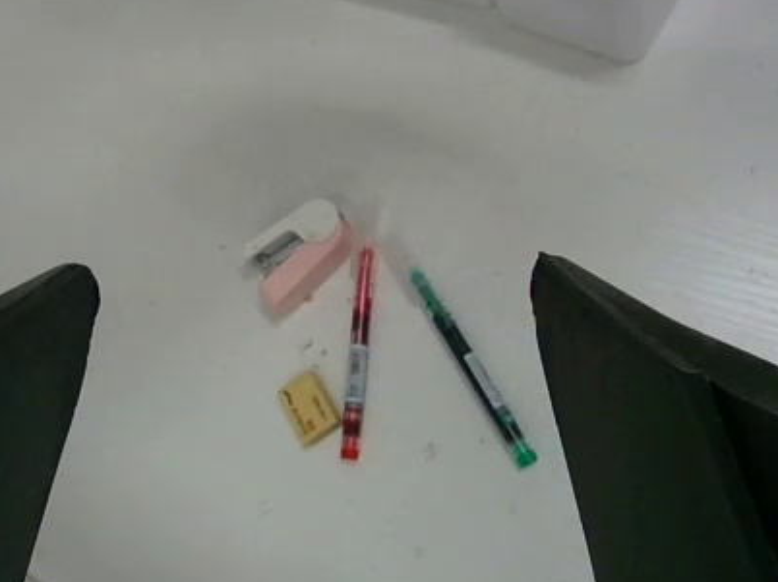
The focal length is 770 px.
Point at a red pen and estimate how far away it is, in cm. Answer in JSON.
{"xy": [362, 308], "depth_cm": 41.7}
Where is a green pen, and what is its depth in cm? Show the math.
Pixel: (440, 318)
Edge pixels: (414, 269), (529, 464)
Apparent span = √((529 - 414)² + (464 - 269)²) = 226 px
Real span ≈ 11.4 cm
Depth = focal length × real span / apparent span = 770 × 11.4 / 226 = 38.8 cm
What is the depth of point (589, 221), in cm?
39.7
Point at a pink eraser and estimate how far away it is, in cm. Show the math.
Pixel: (302, 250)
Edge pixels: (261, 284), (348, 222)
Apparent span = √((348 - 261)² + (284 - 222)²) = 107 px
Real span ≈ 5.9 cm
Depth = focal length × real span / apparent span = 770 × 5.9 / 107 = 42.5 cm
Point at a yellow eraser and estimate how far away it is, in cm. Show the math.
Pixel: (310, 410)
Edge pixels: (294, 381), (324, 435)
Apparent span = √((324 - 294)² + (435 - 381)²) = 62 px
Real span ≈ 3.2 cm
Depth = focal length × real span / apparent span = 770 × 3.2 / 62 = 39.7 cm
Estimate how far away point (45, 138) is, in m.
0.573
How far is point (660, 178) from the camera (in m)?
0.392
